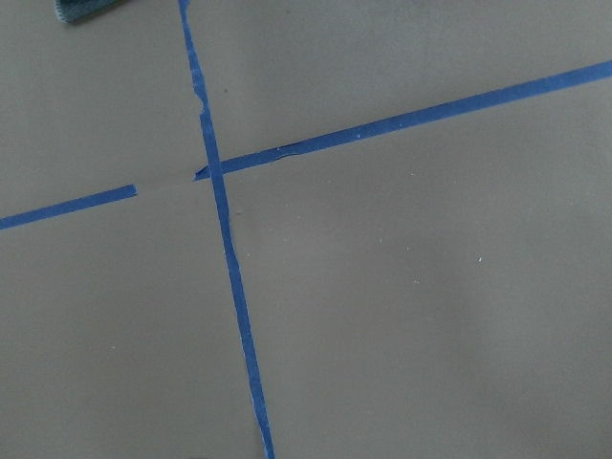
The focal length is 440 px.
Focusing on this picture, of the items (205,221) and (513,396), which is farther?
(205,221)

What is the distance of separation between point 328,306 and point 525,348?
135mm

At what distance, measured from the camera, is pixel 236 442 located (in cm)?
34.3

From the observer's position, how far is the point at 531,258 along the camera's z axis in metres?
0.291

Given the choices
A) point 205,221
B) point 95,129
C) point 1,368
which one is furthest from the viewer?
point 1,368

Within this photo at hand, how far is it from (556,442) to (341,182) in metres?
0.224

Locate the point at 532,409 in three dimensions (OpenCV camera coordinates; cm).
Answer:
(14.9, 12.0, 29.2)

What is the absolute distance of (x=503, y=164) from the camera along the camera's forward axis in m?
0.294

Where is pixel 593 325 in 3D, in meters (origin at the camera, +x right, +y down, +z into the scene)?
(0.183, 0.062, 0.282)

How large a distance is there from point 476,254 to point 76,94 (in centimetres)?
34.5

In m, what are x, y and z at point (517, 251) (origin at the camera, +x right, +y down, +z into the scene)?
(0.139, 0.015, 0.293)

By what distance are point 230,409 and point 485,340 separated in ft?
0.644

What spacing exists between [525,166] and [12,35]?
1.430ft

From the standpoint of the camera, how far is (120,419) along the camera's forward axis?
1.207 feet

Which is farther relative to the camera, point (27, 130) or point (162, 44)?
point (27, 130)

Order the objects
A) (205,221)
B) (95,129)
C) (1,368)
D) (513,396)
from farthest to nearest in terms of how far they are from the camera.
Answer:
(1,368)
(95,129)
(205,221)
(513,396)

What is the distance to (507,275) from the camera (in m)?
0.294

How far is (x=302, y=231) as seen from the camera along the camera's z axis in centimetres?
32.8

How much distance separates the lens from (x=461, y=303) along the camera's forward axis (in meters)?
0.302

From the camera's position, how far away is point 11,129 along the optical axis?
0.390 m

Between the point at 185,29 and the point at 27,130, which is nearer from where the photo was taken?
the point at 185,29

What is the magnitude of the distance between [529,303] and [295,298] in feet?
0.526

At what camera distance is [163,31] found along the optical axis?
0.353m
